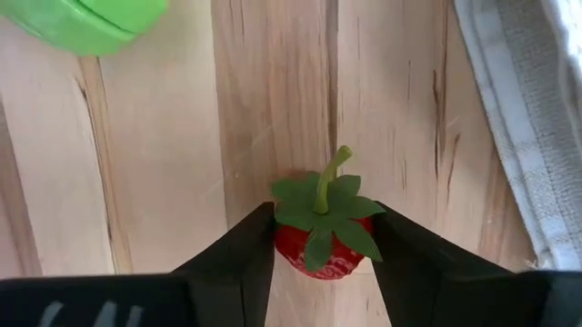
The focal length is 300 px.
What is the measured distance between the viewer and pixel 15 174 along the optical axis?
0.124 meters

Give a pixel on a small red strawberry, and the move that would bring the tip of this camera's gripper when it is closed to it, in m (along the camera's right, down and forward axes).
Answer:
[320, 238], offset (-0.003, 0.003, -0.022)

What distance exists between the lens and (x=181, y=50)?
0.357 ft

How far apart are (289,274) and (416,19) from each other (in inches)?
4.28

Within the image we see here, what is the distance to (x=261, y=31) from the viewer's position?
0.104 meters

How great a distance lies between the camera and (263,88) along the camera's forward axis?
10.9cm

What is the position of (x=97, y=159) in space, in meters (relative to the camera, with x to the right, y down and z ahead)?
(-0.083, -0.002, 0.122)

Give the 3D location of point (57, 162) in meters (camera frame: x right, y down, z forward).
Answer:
(-0.101, -0.001, 0.123)

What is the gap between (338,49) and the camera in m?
0.104

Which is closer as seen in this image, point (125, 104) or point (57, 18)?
point (57, 18)

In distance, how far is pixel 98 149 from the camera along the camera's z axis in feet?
0.396

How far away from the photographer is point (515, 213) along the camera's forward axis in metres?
0.111

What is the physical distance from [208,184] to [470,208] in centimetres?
10.4

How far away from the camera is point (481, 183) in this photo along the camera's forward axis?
0.112m

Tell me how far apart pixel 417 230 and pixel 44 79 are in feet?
0.482

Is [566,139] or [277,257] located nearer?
[566,139]

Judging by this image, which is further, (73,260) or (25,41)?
(73,260)

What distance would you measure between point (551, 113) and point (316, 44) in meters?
0.077
